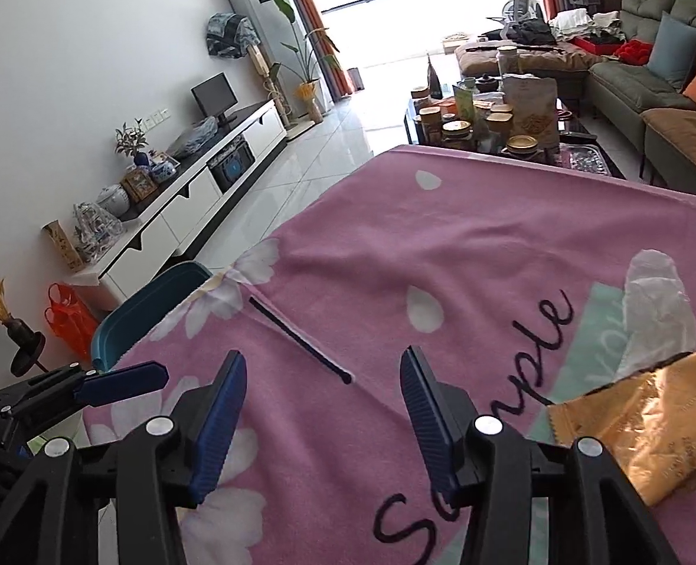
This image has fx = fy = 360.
<question>Give a pixel on the dark coffee table, and its distance along the optical axis in centimeters.</question>
<answer>(488,143), 92.4 cm</answer>
<question>Do you see a white TV cabinet anywhere? Yes or no?</question>
<answer>yes</answer>
